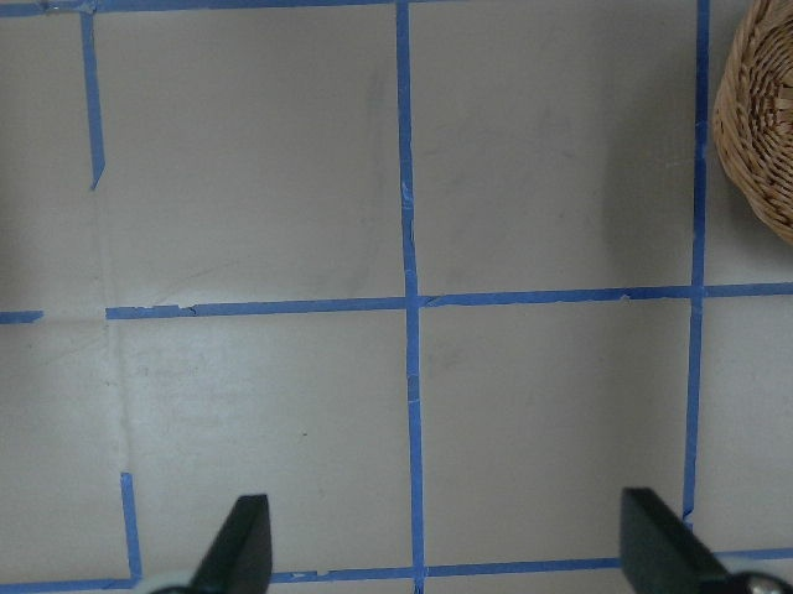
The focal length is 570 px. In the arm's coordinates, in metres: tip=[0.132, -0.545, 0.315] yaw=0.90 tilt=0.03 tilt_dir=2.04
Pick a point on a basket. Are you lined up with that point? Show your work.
Basket: pixel (741, 93)
Where the gripper would land: (410, 341)
Gap right in the image ≈ 0.226 m
Gap up in the image ≈ 0.177 m
Image right, in the arm's axes = (cos(yaw), sin(yaw)) = (cos(0.90), sin(0.90)) = (0.622, 0.783)
Image up, in the arm's axes = (-sin(yaw), cos(yaw)) = (-0.783, 0.622)
Move = gap right × image right + gap up × image up = 0.226 × (0.622, 0.783) + 0.177 × (-0.783, 0.622) = (0.002, 0.287) m
Goal = tip + move = (0.132, -0.545) + (0.002, 0.287) = (0.134, -0.258) m
Length of the move = √(0.002² + 0.287²) = 0.287 m
Lined up (within 0.02 m)? 0.287 ≥ 0.02, so no
